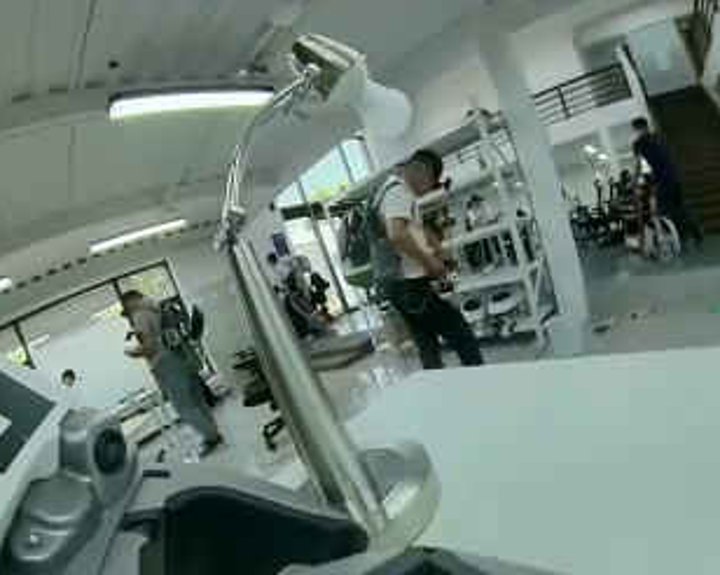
Checking: how far is the surface at x=424, y=302 from my camera right now?
(A) 1.879 meters (B) 3.681 meters
(A)
Of the surface at x=305, y=529 and the surface at x=234, y=141, which sits deeper in the scene?
(A) the surface at x=234, y=141 (B) the surface at x=305, y=529
(A)
Given the surface at x=129, y=496 and the surface at x=489, y=66, return the one farther from the camera.
(A) the surface at x=129, y=496 (B) the surface at x=489, y=66
(B)
Estimate how far from the lens the surface at x=482, y=375 is.
(A) 0.260 meters (B) 0.459 meters (C) 0.147 meters
(B)
Estimate how far from the lens the surface at x=700, y=538 is.
(A) 0.066 meters (B) 0.099 meters (C) 0.044 meters (D) 0.030 meters
(B)
